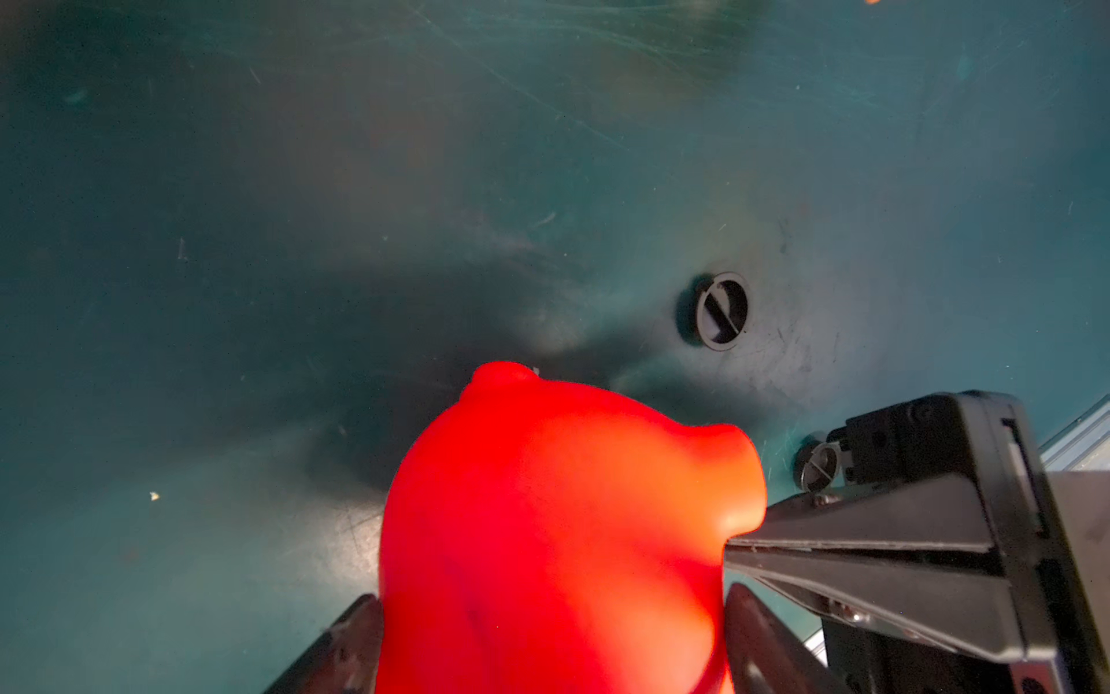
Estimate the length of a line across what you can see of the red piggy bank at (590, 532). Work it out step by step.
Actual span ≈ 8.8 cm
Edges: (382, 526), (729, 537)
Span in pixels = √((729 − 382)² + (537 − 526)²) = 347 px
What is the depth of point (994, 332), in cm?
30.1
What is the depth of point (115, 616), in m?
0.125
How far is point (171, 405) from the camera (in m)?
0.120
